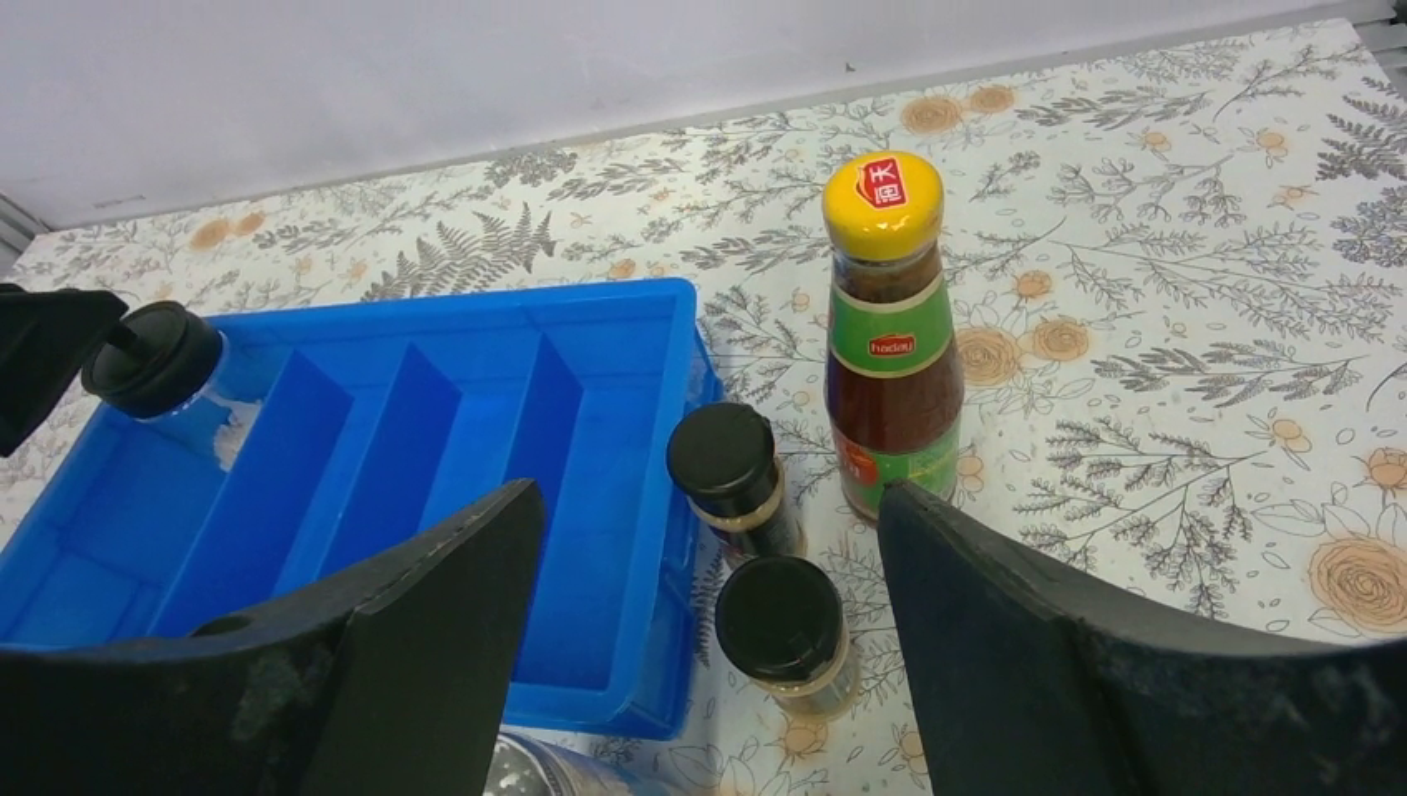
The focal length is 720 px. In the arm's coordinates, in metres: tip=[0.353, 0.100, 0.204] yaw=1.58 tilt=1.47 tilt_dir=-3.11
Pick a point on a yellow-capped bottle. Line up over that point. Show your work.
Yellow-capped bottle: pixel (893, 332)
Where the gripper would land: (784, 626)
Offset right in the picture: about 0.047 m
Offset up in the picture: about 0.076 m
Picture right, in the arm's axes = (cos(yaw), sin(yaw)) = (cos(1.58), sin(1.58)) = (-0.009, 1.000)
Picture up, in the arm's axes = (-sin(yaw), cos(yaw)) = (-1.000, -0.009)
Move = offset right * picture right + offset up * picture up = 0.047 * (-0.009, 1.000) + 0.076 * (-1.000, -0.009) = (-0.076, 0.046) m
Target = tip + move = (0.353, 0.100) + (-0.076, 0.046) = (0.277, 0.146) m
Distance to move = sqrt((-0.076)^2 + 0.046^2) = 0.089 m
Lined up before the move (within 0.02 m)? 0.089 >= 0.02, so no
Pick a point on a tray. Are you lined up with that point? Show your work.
Tray: pixel (415, 415)
Where the gripper would land: (784, 626)
Offset right in the picture: about -0.212 m
Offset up in the picture: about 0.153 m
Picture right, in the arm's axes = (cos(yaw), sin(yaw)) = (cos(1.58), sin(1.58)) = (-0.009, 1.000)
Picture up, in the arm's axes = (-sin(yaw), cos(yaw)) = (-1.000, -0.009)
Move = offset right * picture right + offset up * picture up = -0.212 * (-0.009, 1.000) + 0.153 * (-1.000, -0.009) = (-0.151, -0.213) m
Target = tip + move = (0.353, 0.100) + (-0.151, -0.213) = (0.202, -0.113) m
Distance to move = sqrt((-0.151)^2 + (-0.213)^2) = 0.261 m
Lined up (within 0.02 m)? 0.261 >= 0.02, so no
